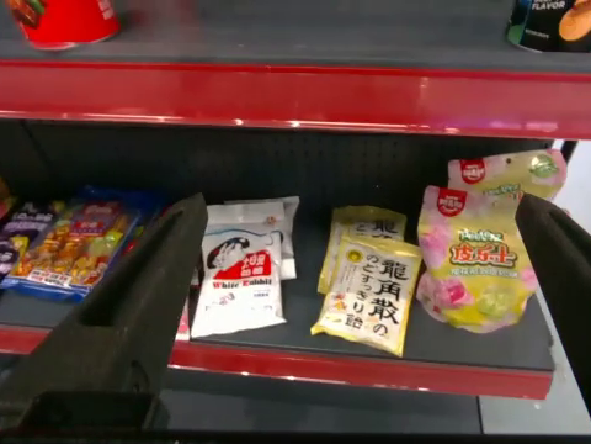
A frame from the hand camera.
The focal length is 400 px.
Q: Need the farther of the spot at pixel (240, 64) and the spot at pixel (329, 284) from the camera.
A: Probably the spot at pixel (329, 284).
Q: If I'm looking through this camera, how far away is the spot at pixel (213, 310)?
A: That's 0.618 m.
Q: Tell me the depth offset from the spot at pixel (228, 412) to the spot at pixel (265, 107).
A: My estimate is -0.651 m.
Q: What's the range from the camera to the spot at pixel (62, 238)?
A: Depth: 0.736 m.
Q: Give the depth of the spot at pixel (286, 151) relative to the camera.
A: 0.697 m.
